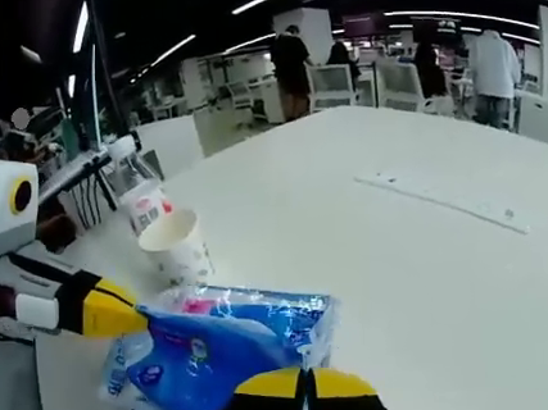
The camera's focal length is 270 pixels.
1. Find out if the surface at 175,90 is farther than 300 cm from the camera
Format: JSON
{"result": true}
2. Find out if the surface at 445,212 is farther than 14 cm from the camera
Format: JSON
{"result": true}
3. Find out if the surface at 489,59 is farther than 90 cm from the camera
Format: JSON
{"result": true}
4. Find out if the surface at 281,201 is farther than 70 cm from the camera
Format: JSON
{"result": false}
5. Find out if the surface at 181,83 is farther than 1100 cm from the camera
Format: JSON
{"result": false}
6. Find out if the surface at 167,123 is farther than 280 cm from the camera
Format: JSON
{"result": false}
